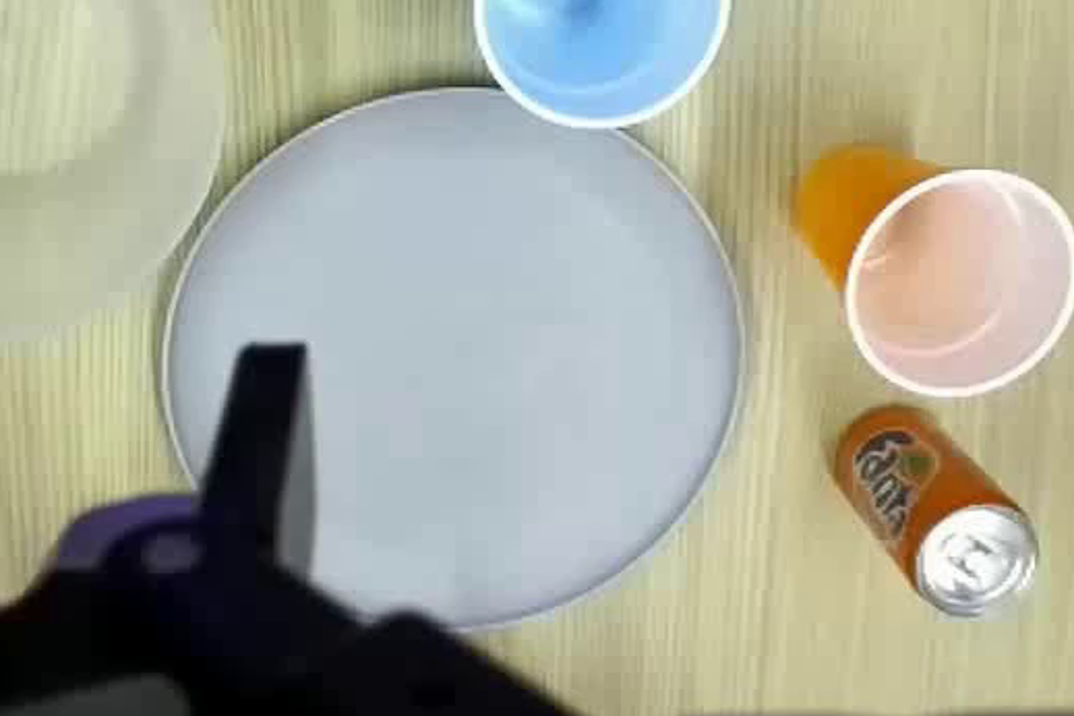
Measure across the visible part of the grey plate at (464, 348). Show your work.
True span ≈ 26.4 cm
Edges: (252, 168), (673, 527)
Span in pixels = √((673 - 252)² + (527 - 168)²) = 553 px
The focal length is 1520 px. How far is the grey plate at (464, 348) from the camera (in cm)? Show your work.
Distance = focal length · true span / span in pixels = 1520 · 26.4 / 553 = 72.6 cm
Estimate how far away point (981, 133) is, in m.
0.688
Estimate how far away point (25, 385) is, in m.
0.687
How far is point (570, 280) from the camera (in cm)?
69.1
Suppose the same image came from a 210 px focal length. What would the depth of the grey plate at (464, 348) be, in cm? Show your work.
Distance = focal length · true span / span in pixels = 210 · 26.4 / 553 = 10.0 cm
